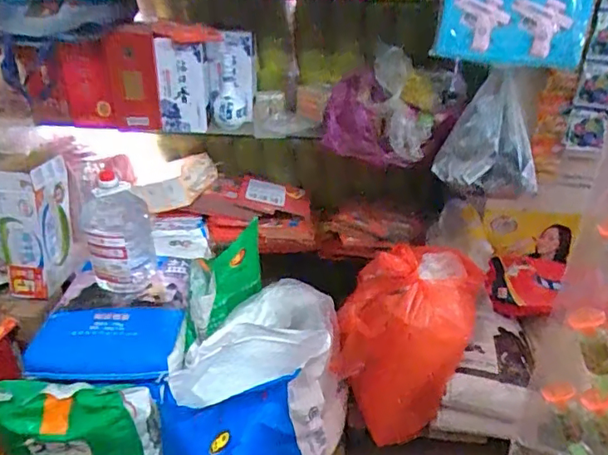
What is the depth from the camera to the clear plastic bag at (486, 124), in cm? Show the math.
Edge pixels: (494, 66), (494, 196)
Actual size across the view ≈ 34.9 cm
Size in the image = 196 - 66 = 130 px
Focal length ≈ 530 px
Depth = focal length × actual size / size in the image = 530 × 34.9 / 130 = 142.3 cm
